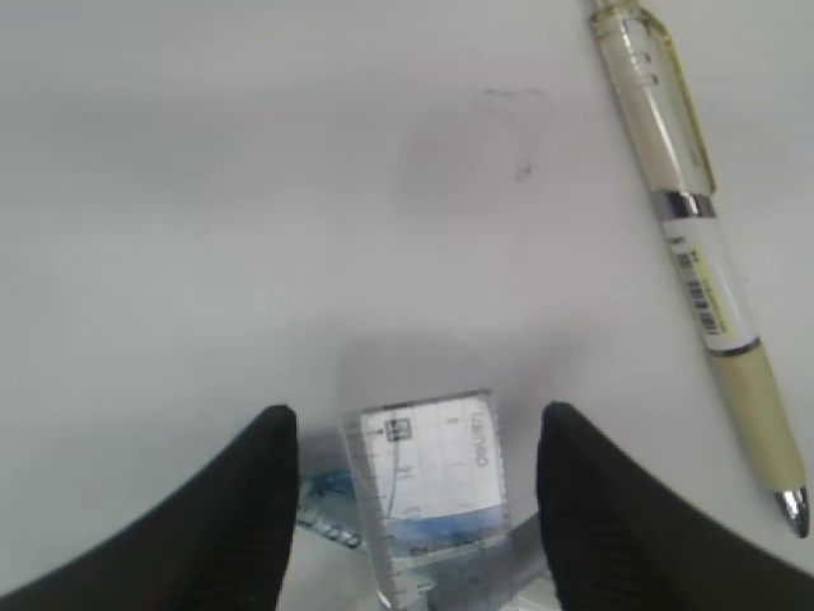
**Question:** I need to center on the beige pen. Shift left or right?
**Answer:** Right.

**Question:** would 6 cm of forward travel leave the gripper short of the beige pen
Yes or no?
**Answer:** No.

**Question:** Please tell me how far I should go up or down in the end effector's frame to center on the beige pen.
**Answer:** Up: 7 cm.

**Question:** Give me the range from the camera to the ruler.
**Answer:** 12 cm.

